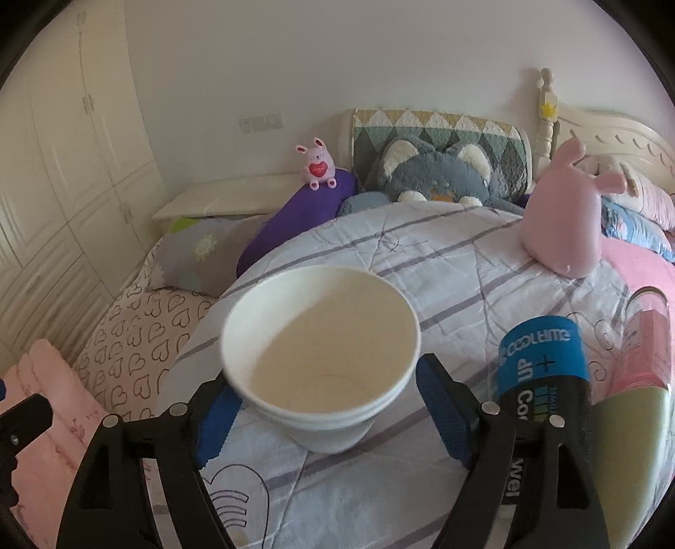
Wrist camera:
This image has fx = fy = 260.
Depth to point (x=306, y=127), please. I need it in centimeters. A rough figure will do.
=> 104 centimeters
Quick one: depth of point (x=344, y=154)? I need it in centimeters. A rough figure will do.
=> 88 centimeters
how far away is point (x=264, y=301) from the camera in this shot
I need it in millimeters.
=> 114 millimeters
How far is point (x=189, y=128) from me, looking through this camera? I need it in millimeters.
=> 1160 millimeters
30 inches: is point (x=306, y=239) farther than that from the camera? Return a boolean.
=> false
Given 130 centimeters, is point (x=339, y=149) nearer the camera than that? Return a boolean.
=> true
